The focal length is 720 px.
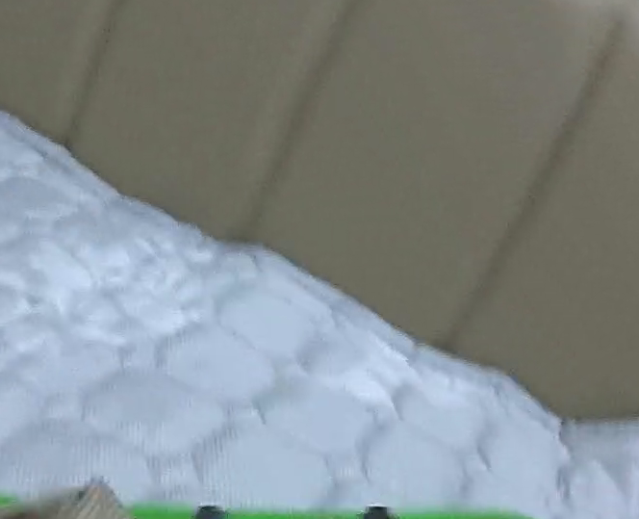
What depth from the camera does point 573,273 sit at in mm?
536

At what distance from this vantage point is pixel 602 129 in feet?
1.667

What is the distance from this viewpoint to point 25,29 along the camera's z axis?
0.591m

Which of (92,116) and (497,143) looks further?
(92,116)

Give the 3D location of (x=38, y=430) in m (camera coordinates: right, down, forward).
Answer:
(-0.139, 0.082, 0.329)

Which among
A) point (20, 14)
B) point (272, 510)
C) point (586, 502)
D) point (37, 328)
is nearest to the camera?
point (272, 510)

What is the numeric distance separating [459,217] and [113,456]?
0.325m

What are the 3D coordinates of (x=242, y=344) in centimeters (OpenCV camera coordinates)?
(-5.1, 5.5, 46.9)

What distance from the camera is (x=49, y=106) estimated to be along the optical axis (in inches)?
23.73

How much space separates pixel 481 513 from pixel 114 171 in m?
0.411

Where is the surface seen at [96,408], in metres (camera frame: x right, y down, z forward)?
(-0.117, 0.077, 0.361)

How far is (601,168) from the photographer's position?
51.4 centimetres

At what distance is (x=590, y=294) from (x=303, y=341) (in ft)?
0.747

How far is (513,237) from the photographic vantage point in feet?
1.776

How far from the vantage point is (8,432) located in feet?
1.045

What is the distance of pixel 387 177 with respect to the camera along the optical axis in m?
0.554

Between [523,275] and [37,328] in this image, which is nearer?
[37,328]

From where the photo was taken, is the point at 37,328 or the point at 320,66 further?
the point at 320,66

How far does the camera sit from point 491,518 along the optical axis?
387 mm

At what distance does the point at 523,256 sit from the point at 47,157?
399mm

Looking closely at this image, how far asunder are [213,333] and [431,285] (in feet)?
0.622

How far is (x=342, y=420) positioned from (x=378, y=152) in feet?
0.704

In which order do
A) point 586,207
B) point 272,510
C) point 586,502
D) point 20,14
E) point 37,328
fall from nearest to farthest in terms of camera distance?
point 272,510, point 37,328, point 586,502, point 586,207, point 20,14
